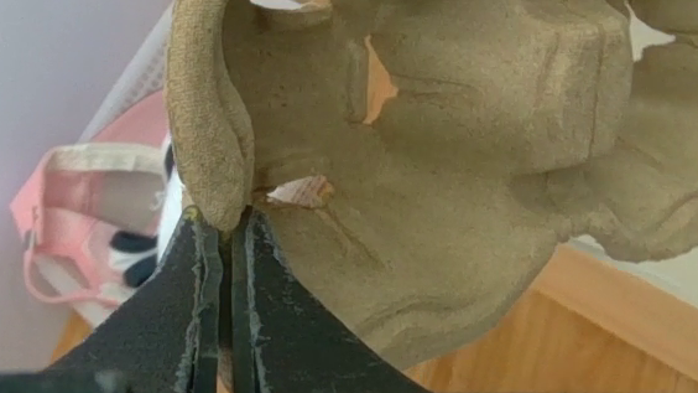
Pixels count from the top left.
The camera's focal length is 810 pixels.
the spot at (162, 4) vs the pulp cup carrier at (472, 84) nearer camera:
pulp cup carrier at (472, 84)
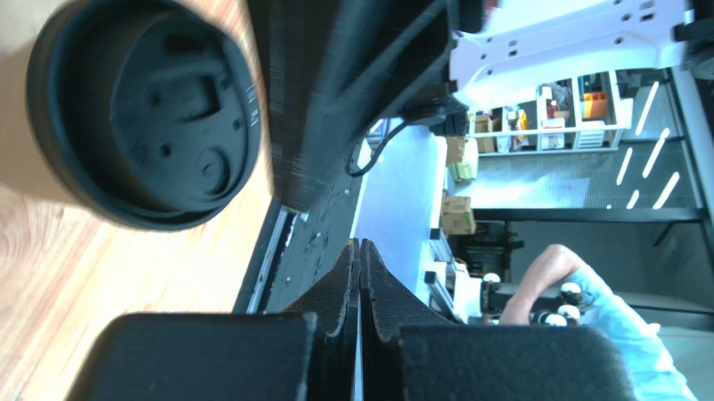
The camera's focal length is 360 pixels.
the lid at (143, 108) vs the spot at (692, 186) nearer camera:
lid at (143, 108)
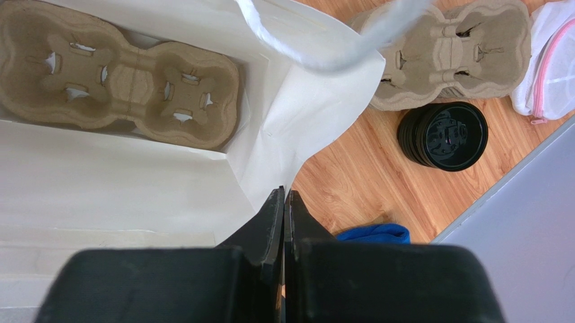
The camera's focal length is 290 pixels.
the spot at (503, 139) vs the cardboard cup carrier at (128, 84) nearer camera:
cardboard cup carrier at (128, 84)
